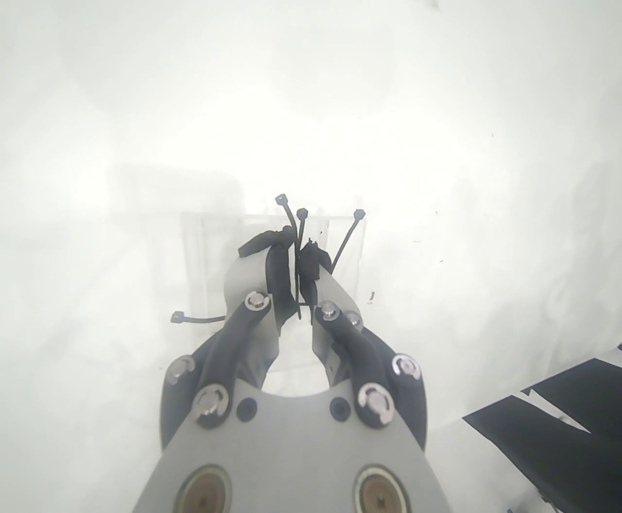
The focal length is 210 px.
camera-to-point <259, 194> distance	146 millimetres
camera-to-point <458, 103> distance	169 millimetres
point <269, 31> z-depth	126 millimetres
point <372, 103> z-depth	151 millimetres
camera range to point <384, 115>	155 millimetres
